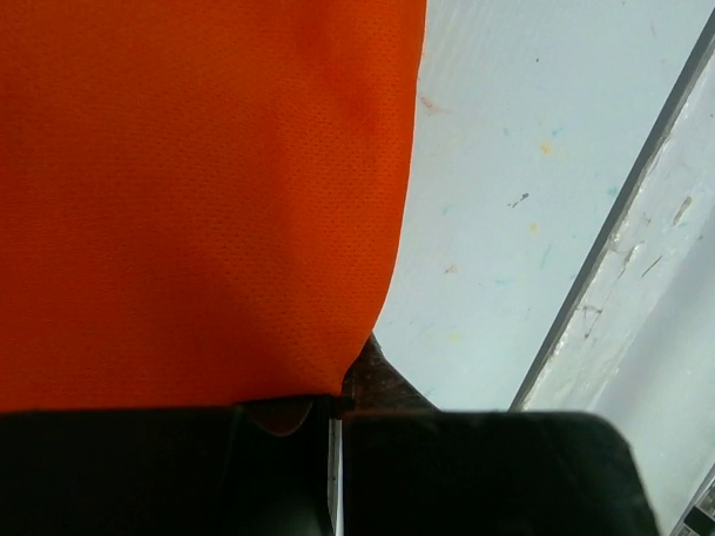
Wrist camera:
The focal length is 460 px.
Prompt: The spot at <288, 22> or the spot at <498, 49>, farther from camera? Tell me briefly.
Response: The spot at <498, 49> lies farther out.

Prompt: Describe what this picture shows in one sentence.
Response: A close-up from a gripper camera shows an orange cloth just beyond the dark gripper jaws, with a pale, paint-flecked surface beside it.

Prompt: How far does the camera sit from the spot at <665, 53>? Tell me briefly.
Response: I'd estimate 21.2 centimetres.

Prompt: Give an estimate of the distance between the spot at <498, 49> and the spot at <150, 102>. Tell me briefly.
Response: Somewhere around 12.9 centimetres.

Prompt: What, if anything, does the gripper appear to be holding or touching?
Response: The gripper appears to be holding or touching the edge of an orange cloth.

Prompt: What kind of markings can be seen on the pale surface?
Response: Small scattered coloured specks and smudges

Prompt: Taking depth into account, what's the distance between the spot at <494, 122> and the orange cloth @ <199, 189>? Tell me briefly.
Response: I get 13.2 centimetres.

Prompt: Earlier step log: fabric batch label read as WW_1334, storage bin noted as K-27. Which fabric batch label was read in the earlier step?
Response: WW_1334

